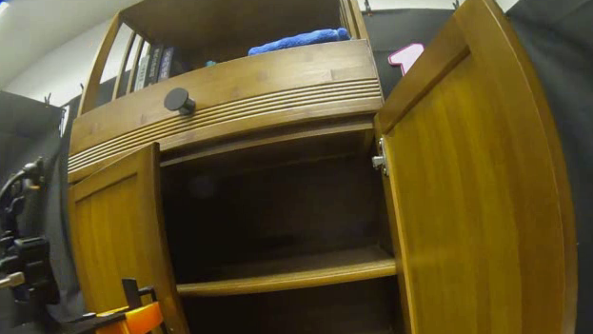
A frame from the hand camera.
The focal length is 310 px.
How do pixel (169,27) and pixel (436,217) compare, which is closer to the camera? pixel (436,217)
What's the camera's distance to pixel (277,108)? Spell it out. forty-four centimetres
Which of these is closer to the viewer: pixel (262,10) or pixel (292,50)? pixel (292,50)
